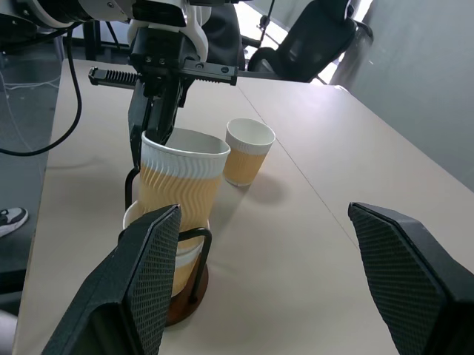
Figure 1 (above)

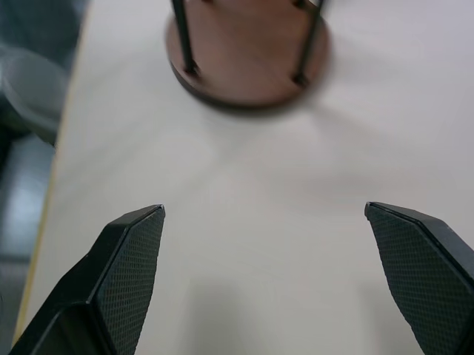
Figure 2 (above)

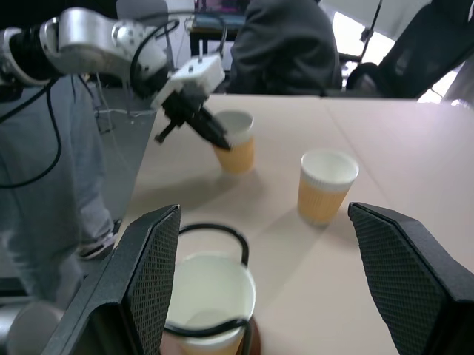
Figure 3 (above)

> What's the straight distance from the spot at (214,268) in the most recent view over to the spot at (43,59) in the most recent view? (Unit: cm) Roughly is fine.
32 centimetres.
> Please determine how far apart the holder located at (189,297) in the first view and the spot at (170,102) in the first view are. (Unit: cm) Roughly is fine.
18 centimetres.
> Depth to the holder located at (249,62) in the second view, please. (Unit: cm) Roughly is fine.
18 centimetres.
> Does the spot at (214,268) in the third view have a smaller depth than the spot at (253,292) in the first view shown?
Yes.
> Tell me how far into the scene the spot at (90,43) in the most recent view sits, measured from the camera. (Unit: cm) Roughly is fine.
32 centimetres.
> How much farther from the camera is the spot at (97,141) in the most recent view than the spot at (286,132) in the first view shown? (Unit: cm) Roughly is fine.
25 centimetres.
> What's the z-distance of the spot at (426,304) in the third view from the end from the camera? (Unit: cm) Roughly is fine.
6 centimetres.
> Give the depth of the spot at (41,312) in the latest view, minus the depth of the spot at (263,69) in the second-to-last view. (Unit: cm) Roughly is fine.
20 centimetres.
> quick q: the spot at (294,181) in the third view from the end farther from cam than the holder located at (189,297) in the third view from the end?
Yes.
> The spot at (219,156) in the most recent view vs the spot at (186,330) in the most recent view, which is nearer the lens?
The spot at (186,330) in the most recent view.
